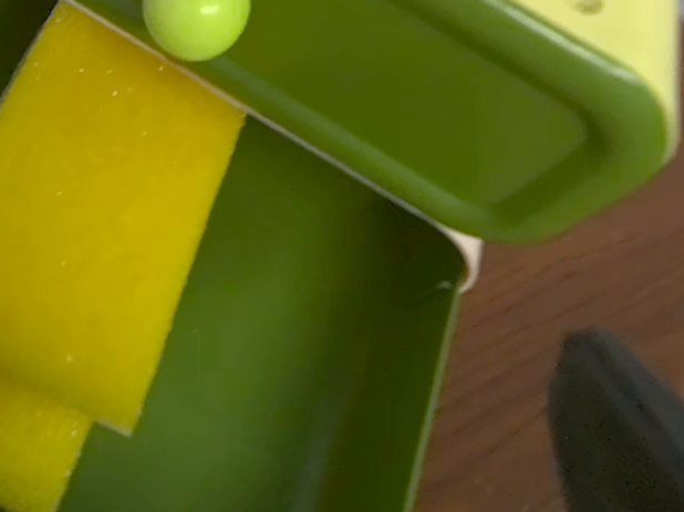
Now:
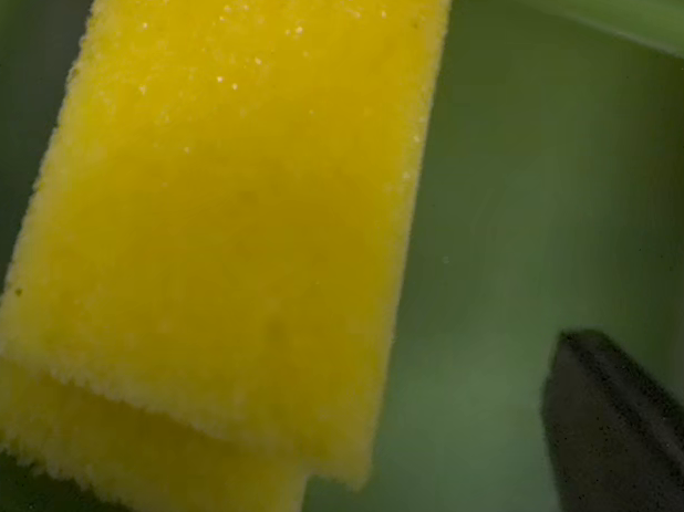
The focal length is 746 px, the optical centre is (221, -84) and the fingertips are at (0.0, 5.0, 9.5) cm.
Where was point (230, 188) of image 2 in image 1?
[80, 223]
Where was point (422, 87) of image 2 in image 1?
[214, 181]
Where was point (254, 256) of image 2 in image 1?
[88, 263]
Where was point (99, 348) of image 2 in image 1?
out of view
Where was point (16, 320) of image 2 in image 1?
out of view
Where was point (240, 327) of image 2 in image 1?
[70, 317]
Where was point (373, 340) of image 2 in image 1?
[156, 337]
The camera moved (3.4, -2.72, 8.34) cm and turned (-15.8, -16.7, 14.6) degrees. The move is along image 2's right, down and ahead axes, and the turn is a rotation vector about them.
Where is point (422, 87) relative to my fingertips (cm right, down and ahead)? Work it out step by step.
In image 1: (214, 181)
Lens distortion: small, but non-square pixels can throw off triangulation
Estimated depth: about 13.2 cm
Right of the camera: about 3.5 cm
Down from the camera: about 2.8 cm
Offset = (right, down, depth) - fingertips = (3.5, 2.8, 13.2) - (0.0, 5.0, 9.5) = (3.5, -2.2, 3.7) cm
Is that point where the fingertips would close? no
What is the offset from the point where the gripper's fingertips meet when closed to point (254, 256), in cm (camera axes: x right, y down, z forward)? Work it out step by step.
In image 1: (88, 263)
Lens distortion: small
Corrected for the turn = (88, 263) rotated by (15.8, 16.7, -14.6) degrees = (368, 31)
Shift in y = 31 - 256 = -225 px
Pixels from centre = 31 - (-84) = 115 px
Depth = (focal length * move down - pixels from centre * move ahead) / shift = (746 * (-2.72) - 115 * 8.34) / (-225) = (-2029.12 - 959.1) / (-225) = -2988.22 / (-225) = 13.3 cm
Right of the camera: about 0.6 cm
Down from the camera: about 5.6 cm
Offset = (right, down, depth) - fingertips = (0.6, 5.6, 13.3) - (0.0, 5.0, 9.5) = (0.6, 0.6, 3.8) cm
Is that point where the fingertips would close? no
